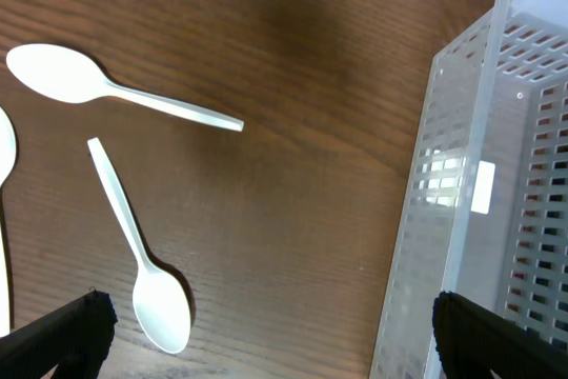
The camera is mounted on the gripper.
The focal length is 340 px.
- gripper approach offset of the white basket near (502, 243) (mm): 180
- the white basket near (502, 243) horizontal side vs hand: right
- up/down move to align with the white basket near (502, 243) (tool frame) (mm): 103 down
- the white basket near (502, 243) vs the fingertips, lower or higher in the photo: higher
